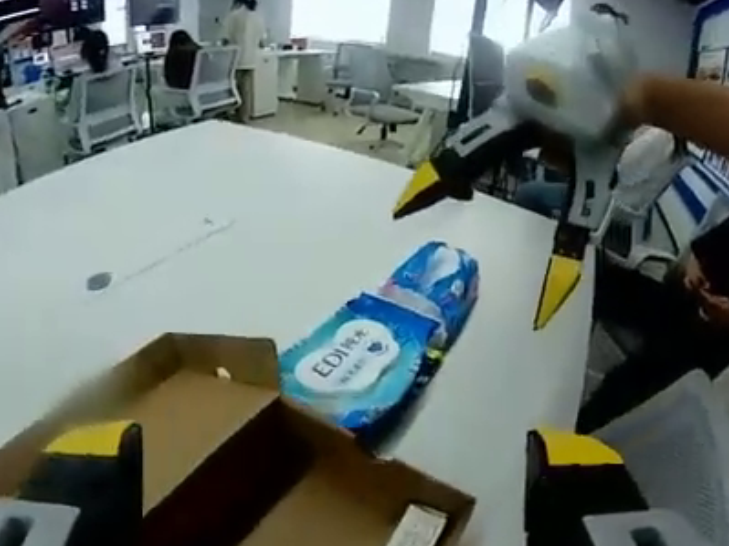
Operator: Not the pixel distance, the real one: how far is point x=11, y=157 from point x=97, y=335? In meters, please. A rough figure will do.
Robot: around 2.6 m
Operator: Between point x=97, y=335 and point x=11, y=157, which is nearer the lens?
Robot: point x=97, y=335
Operator: Point x=63, y=70 vs point x=417, y=327, which is nearer the lens?
Robot: point x=417, y=327
